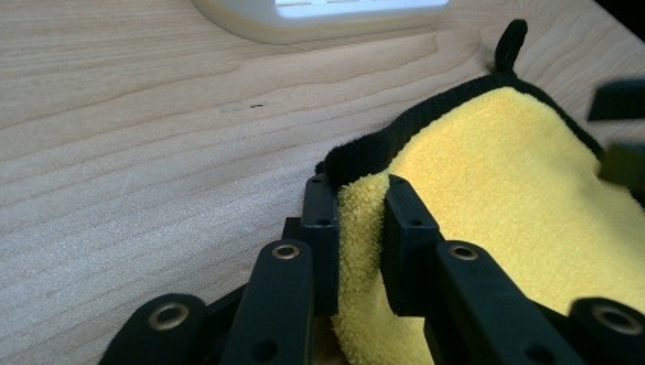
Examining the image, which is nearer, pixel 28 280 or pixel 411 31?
pixel 28 280

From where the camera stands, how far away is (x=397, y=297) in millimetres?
75

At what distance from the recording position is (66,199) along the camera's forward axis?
9.0 cm

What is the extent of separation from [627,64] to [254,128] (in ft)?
1.238

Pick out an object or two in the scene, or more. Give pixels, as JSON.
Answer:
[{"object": "black edging", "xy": [381, 145]}]

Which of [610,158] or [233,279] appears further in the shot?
[610,158]

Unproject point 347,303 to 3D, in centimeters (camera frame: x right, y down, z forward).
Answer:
(0.6, 2.9, 8.0)

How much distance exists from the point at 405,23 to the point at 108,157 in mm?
172

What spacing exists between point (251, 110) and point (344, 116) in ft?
0.133

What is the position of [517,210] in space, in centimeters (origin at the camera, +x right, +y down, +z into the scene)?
(7.8, 1.1, 13.2)

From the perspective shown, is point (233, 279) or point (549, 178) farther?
point (549, 178)

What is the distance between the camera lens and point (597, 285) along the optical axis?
0.122 meters

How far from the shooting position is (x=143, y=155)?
103 millimetres

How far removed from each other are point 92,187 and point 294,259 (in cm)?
6.7

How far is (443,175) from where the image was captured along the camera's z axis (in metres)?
0.126

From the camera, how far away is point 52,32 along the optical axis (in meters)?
0.114

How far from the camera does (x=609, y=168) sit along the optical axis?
143 mm

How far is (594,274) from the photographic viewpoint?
0.126 metres
